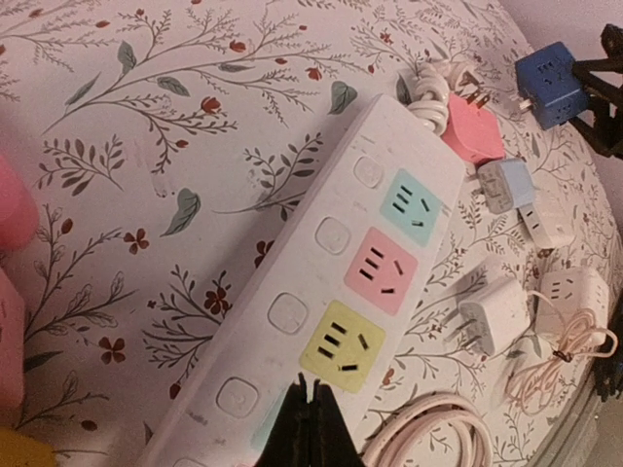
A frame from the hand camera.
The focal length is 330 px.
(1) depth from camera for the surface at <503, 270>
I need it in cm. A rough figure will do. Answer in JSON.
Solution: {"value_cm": 24}
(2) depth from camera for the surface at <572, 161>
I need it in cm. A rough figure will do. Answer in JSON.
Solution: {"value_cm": 35}
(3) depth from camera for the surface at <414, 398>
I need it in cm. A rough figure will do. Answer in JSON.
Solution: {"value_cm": 18}
